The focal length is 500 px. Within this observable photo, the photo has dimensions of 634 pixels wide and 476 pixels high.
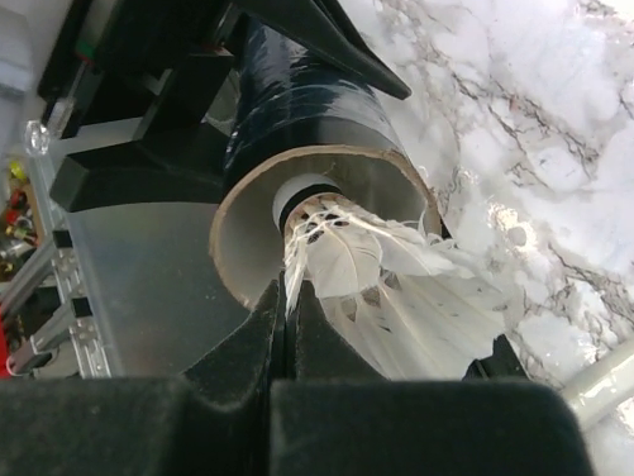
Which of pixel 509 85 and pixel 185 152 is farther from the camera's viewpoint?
pixel 509 85

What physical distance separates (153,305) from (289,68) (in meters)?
0.514

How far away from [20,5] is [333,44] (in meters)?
0.104

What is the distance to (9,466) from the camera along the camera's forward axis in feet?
0.102

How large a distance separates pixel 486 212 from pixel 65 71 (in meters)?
0.306

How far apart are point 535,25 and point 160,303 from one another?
0.514 metres

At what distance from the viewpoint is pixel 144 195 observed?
0.197 metres

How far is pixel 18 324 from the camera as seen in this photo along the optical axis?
0.901m

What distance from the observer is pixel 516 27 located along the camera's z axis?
35.9 centimetres

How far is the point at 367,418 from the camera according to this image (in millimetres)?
33

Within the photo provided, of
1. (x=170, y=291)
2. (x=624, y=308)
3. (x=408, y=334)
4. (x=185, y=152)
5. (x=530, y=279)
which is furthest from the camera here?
(x=170, y=291)

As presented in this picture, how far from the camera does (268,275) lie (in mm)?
158

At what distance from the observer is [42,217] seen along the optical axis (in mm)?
820

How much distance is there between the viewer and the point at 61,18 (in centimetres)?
14.6

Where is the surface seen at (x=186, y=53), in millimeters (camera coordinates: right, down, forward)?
(-52, -73, 194)

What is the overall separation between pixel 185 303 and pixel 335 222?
489mm

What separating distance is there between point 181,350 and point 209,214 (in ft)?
0.566

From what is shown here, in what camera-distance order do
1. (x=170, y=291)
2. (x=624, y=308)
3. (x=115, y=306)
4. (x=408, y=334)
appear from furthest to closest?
(x=115, y=306), (x=170, y=291), (x=624, y=308), (x=408, y=334)

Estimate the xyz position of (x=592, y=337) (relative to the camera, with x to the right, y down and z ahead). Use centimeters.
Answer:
(18.6, 6.7, 33.6)

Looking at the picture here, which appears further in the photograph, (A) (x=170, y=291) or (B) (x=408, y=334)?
(A) (x=170, y=291)

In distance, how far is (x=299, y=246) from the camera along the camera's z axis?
14.4 centimetres

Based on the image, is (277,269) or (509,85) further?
(509,85)

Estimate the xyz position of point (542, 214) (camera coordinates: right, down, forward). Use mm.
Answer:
(160, -17, 353)
